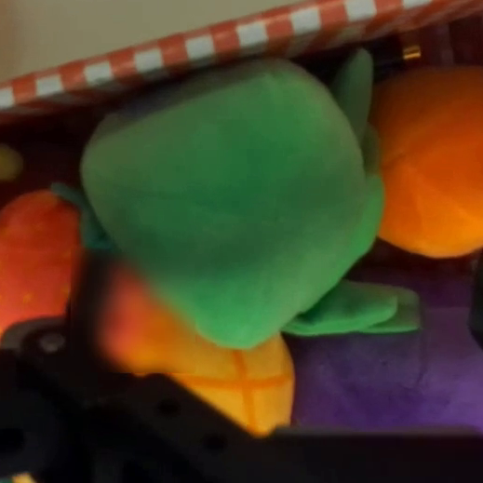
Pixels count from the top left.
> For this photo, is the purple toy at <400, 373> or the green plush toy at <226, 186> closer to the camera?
the green plush toy
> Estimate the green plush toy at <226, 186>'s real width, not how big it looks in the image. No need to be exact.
about 57 millimetres
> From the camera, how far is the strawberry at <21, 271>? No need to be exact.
about 159 millimetres
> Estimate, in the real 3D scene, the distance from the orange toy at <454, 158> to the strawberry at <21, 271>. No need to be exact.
about 116 millimetres
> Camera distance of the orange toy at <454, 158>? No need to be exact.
about 181 millimetres
